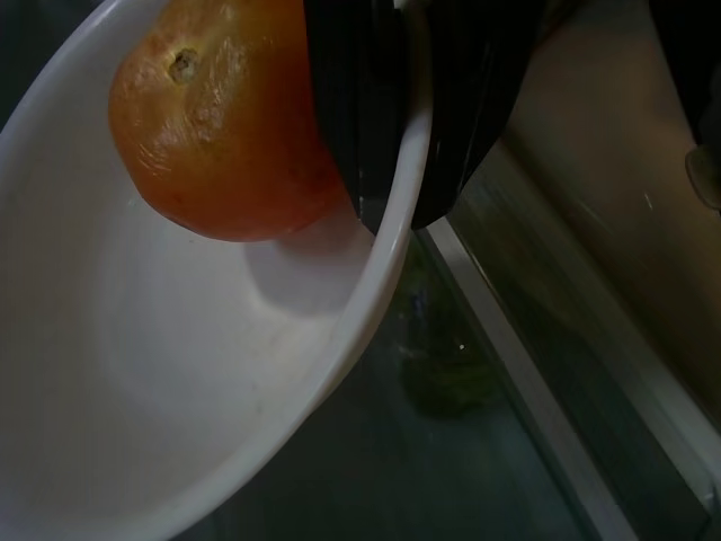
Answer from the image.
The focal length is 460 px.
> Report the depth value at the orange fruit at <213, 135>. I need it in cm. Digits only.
9.7
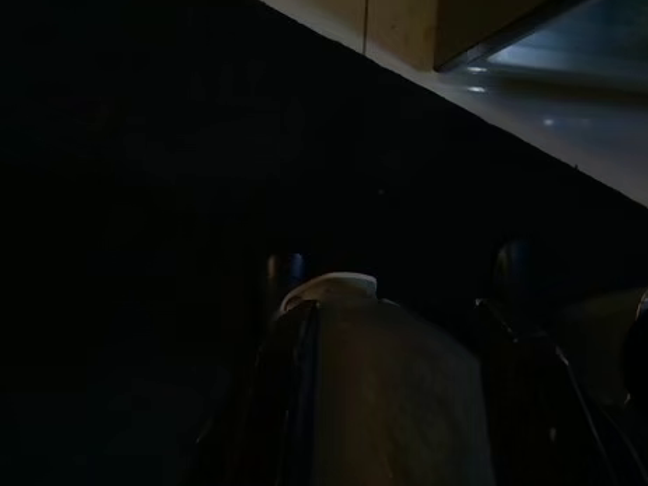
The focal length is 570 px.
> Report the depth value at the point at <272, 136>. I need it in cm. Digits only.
63.7
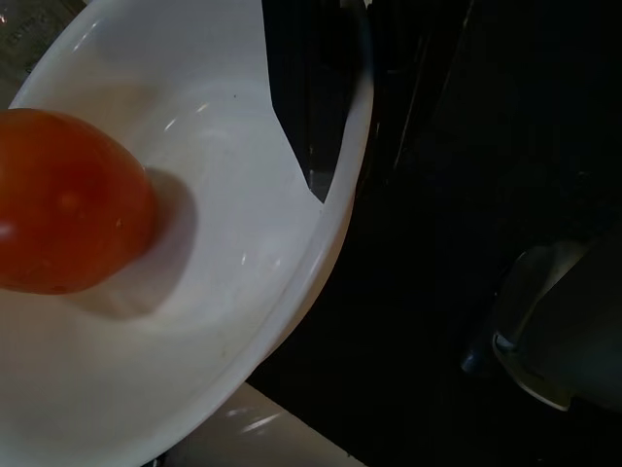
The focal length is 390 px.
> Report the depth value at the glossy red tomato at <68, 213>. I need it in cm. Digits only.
10.7
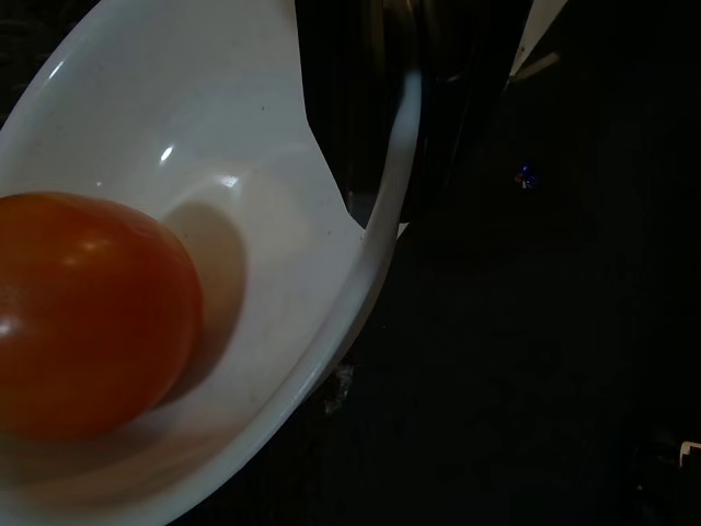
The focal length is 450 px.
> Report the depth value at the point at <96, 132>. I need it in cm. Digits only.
16.4
